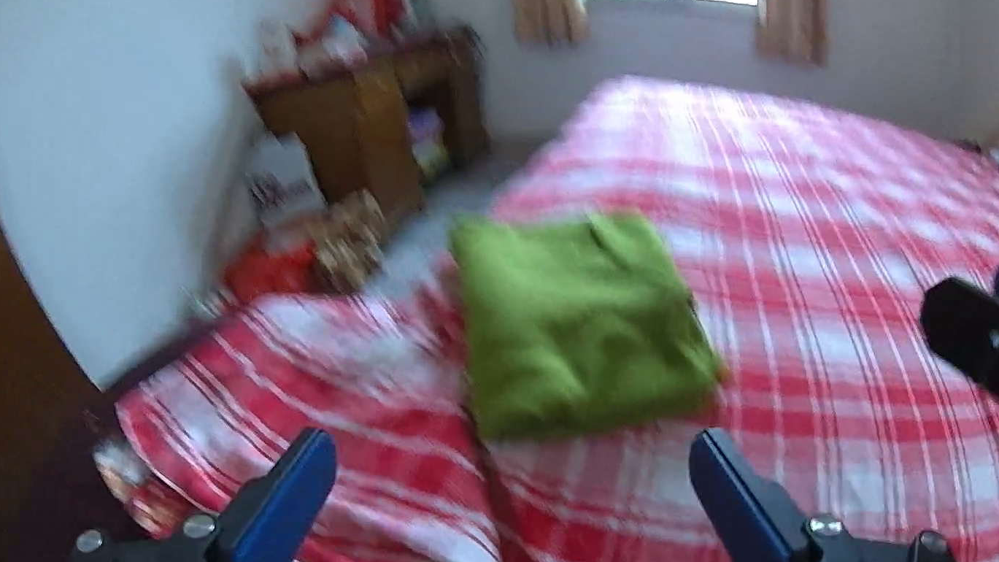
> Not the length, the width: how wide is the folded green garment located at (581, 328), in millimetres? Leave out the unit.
195
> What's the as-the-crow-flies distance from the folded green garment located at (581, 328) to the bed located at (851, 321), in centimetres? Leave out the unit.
31.4
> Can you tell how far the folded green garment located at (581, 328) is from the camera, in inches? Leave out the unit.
14.0
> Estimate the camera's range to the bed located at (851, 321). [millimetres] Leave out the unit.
380
